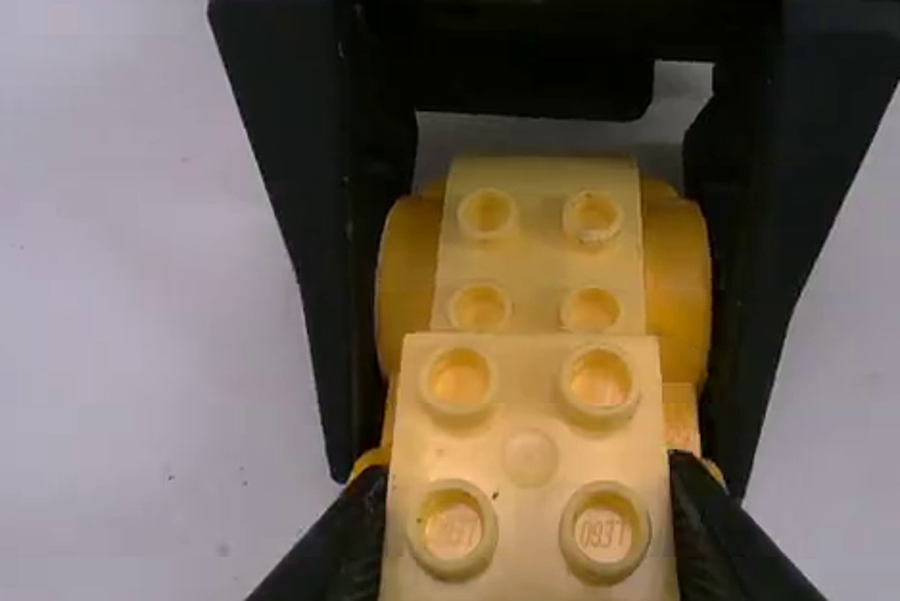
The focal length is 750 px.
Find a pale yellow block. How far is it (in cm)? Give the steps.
Position in the image: (484, 594)
Edge pixels: (388, 505), (668, 505)
Size in the image = 668 - 388 = 280 px
Real size ≈ 3.1 cm
Distance from the camera = focal length × real size / size in the image = 750 × 3.1 / 280 = 8.3 cm
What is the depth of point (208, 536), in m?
0.134
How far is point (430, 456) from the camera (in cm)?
8.6
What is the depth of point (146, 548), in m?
0.133
